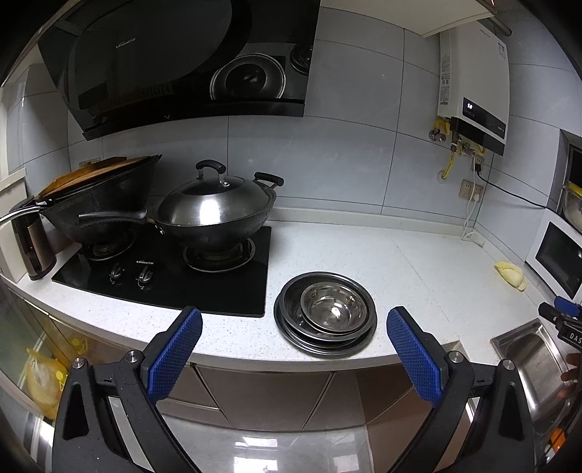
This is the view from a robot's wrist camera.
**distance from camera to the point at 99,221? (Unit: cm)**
32.7

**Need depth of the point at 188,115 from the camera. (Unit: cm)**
55.3

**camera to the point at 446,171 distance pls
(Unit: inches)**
27.4

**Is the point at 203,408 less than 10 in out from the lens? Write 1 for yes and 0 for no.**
0

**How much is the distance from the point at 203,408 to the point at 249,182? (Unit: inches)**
28.2

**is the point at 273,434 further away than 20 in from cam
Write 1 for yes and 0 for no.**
1

